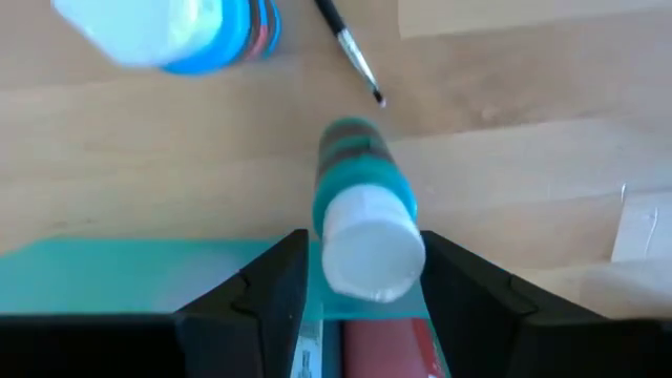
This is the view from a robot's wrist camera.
the teal bottle at [361, 214] in-plane gripper correction: Left: 0.4 cm / up: 1.9 cm
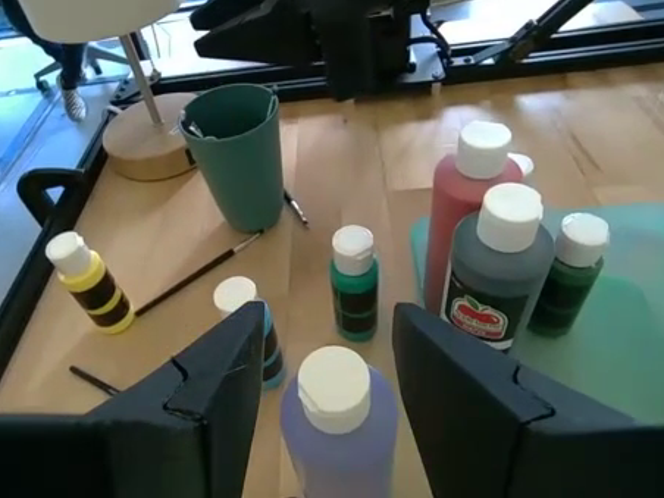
the bottle in-plane gripper correction: Right: 0.8 cm / down: 6.0 cm
